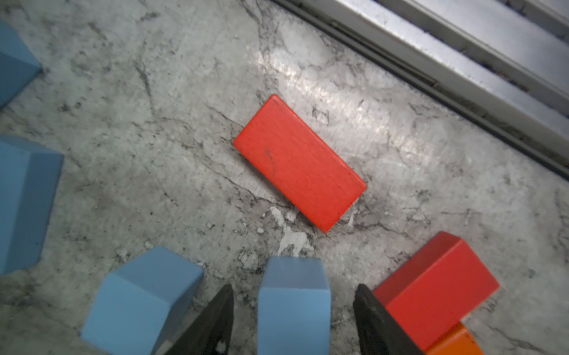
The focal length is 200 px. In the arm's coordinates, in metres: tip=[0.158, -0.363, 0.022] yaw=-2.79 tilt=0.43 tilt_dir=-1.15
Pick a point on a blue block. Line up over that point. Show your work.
Blue block: pixel (294, 307)
Going straight down, the gripper lands at: (290, 293)
Offset right in the image ≈ 0.003 m
Offset up in the image ≈ 0.004 m
Image right, in the arm's axes = (cos(yaw), sin(yaw)) = (cos(-2.79), sin(-2.79)) = (-0.939, -0.344)
Image up, in the arm's axes = (-sin(yaw), cos(yaw)) = (0.344, -0.939)
Move = offset right × image right + offset up × image up = 0.003 × (-0.939, -0.344) + 0.004 × (0.344, -0.939) = (-0.001, -0.005) m
New position = tip + move = (0.158, -0.363) + (-0.001, -0.005) = (0.157, -0.368) m
Length of the move = √((-0.001)² + (-0.005)²) = 0.005 m
Lined up to begin with (within 0.02 m)? 0.005 < 0.02, so yes
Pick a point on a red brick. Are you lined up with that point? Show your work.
Red brick: pixel (437, 286)
Going straight down, the gripper lands at: (290, 293)
Offset right in the image ≈ 0.068 m
Offset up in the image ≈ 0.005 m
Image right, in the arm's axes = (cos(yaw), sin(yaw)) = (cos(-2.79), sin(-2.79)) = (-0.939, -0.344)
Image up, in the arm's axes = (-sin(yaw), cos(yaw)) = (0.344, -0.939)
Move = offset right × image right + offset up × image up = 0.068 × (-0.939, -0.344) + 0.005 × (0.344, -0.939) = (-0.062, -0.028) m
New position = tip + move = (0.158, -0.363) + (-0.062, -0.028) = (0.096, -0.391) m
Length of the move = √((-0.062)² + (-0.028)²) = 0.068 m
Lined up (within 0.02 m)? 0.068 ≥ 0.02, so no
